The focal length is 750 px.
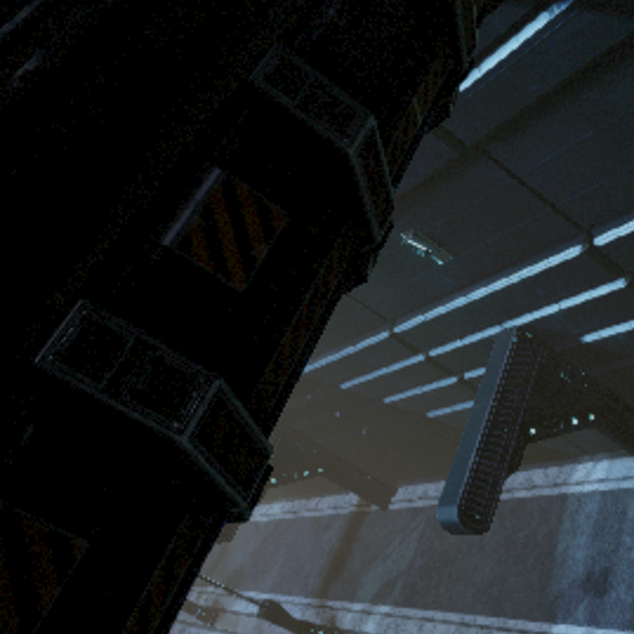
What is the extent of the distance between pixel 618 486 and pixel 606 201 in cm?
856

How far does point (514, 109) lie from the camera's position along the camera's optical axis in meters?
9.01

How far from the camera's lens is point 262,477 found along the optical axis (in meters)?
3.33

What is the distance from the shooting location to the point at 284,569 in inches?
1181

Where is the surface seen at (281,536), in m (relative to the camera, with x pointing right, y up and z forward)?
(-1.01, -8.29, 32.00)

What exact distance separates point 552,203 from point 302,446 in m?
15.1

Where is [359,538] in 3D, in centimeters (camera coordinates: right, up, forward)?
(162, -697, 2595)

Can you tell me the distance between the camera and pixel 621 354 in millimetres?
12814

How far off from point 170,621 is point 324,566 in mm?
24761

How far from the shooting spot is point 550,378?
13.4 metres

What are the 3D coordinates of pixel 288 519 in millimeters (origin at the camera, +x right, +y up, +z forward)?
(-757, -7767, 32296)

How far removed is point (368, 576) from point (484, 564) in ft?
18.6

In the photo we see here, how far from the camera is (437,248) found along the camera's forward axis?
42.2ft

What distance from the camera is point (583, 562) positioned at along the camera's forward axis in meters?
16.1

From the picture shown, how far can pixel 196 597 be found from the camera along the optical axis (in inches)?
1446

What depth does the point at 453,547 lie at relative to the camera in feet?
68.1

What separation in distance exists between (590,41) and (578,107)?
126cm
